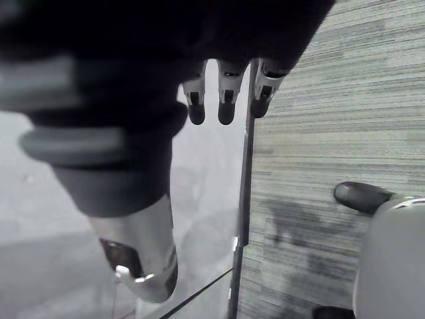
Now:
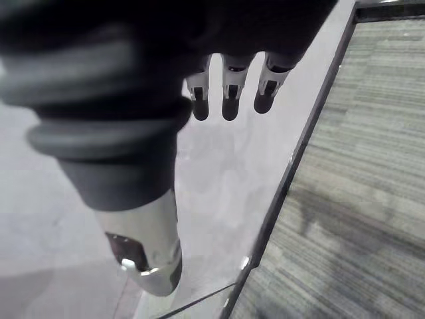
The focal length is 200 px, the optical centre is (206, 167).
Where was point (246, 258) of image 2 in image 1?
[235, 238]
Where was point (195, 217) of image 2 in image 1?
[173, 189]
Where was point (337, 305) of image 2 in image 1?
[327, 249]
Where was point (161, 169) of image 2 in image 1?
on the gripper
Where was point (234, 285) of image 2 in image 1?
[232, 270]
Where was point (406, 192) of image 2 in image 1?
[341, 131]
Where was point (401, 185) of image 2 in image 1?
[335, 128]
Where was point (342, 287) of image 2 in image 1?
[324, 231]
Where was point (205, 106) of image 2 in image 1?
on the gripper
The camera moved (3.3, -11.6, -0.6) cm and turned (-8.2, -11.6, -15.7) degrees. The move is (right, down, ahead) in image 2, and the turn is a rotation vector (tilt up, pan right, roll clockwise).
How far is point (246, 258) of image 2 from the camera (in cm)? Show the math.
Same point in image 1: (235, 238)
Lens distortion: small
Corrected for the turn = (235, 238) rotated by (8.2, 11.6, 15.7) degrees = (259, 220)
Shift in y = 220 - 258 = -38 px
Pixels from centre = 220 - 167 = 53 px
Depth = (focal length * move down - pixels from centre * move ahead) / shift = (200 * (-11.6) - 53 * (-0.6)) / (-38) = (-2320 - (-31.8)) / (-38) = -2288.2 / (-38) = 60.2 cm
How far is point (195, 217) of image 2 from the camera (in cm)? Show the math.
Same point in image 1: (173, 189)
Lens distortion: small
Corrected for the turn = (173, 189) rotated by (8.2, 11.6, 15.7) degrees = (213, 156)
Shift in y = 156 - 217 = -61 px
Pixels from centre = 156 - 167 = -11 px
Depth = (focal length * move down - pixels from centre * move ahead) / shift = (200 * (-11.6) - (-11) * (-0.6)) / (-61) = (-2320 - 6.6) / (-61) = -2326.6 / (-61) = 38.1 cm
